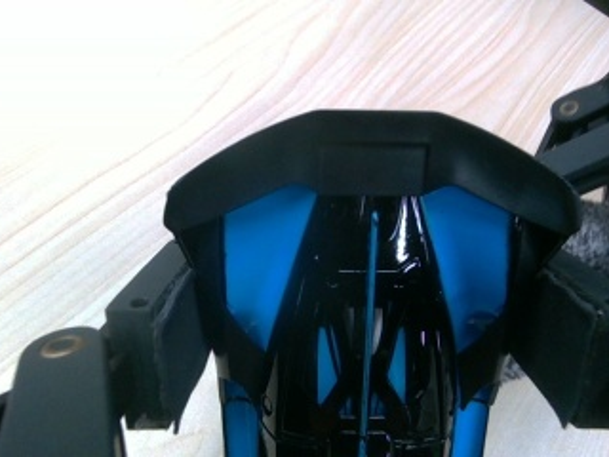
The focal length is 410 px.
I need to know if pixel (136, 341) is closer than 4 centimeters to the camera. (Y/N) N
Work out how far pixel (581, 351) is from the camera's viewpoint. I'd say 6.2 centimeters.
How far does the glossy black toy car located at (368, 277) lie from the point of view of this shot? Depth: 7.2 centimeters.
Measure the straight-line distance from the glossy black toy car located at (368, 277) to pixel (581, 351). About 3.5 centimeters apart.
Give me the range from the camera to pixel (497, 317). I'd estimate 7.3 centimeters.
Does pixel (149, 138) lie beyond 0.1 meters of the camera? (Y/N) Y
